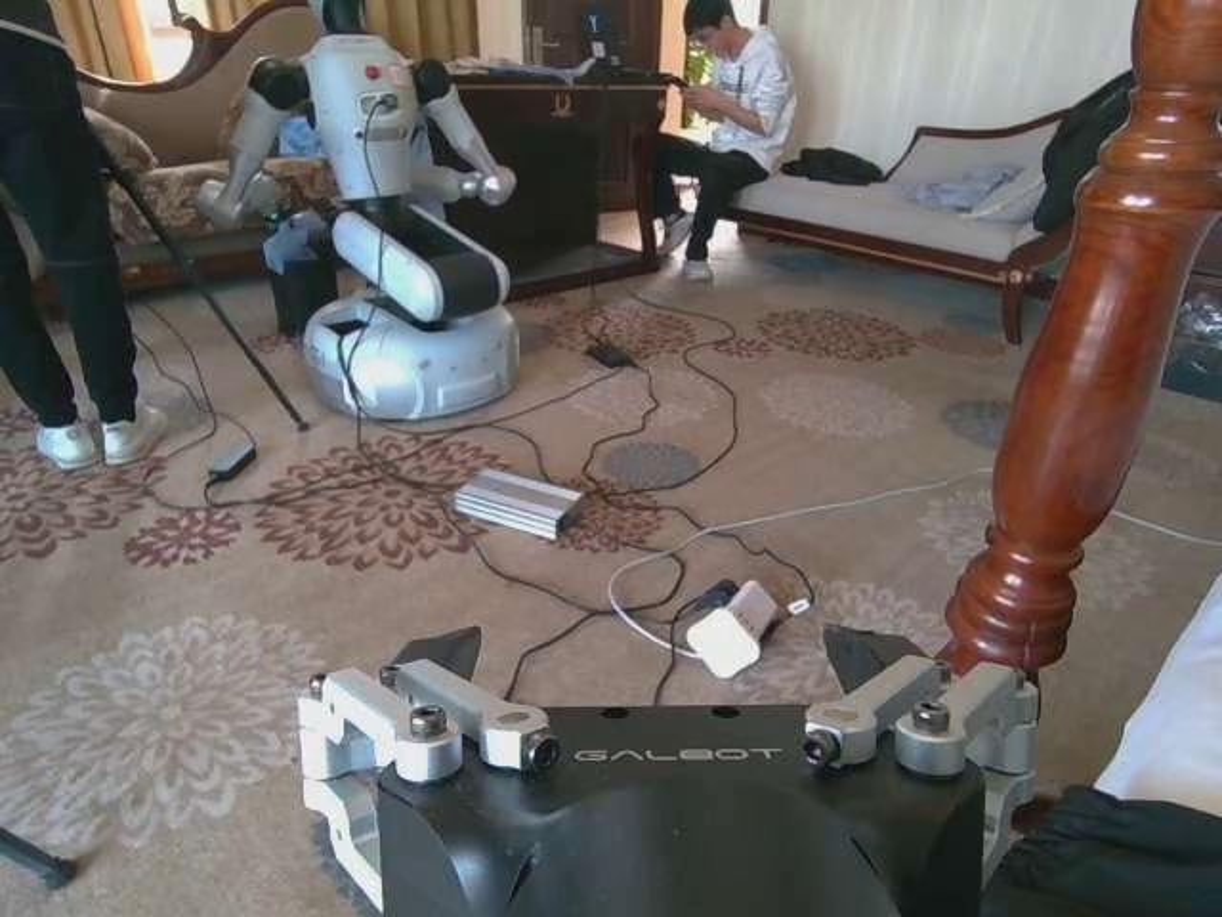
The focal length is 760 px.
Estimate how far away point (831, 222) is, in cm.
318.0
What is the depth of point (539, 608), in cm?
137.8
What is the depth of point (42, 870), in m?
0.882
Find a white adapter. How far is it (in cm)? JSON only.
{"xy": [728, 635], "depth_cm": 121.1}
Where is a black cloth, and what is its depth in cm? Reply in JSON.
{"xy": [48, 148], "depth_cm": 140.2}
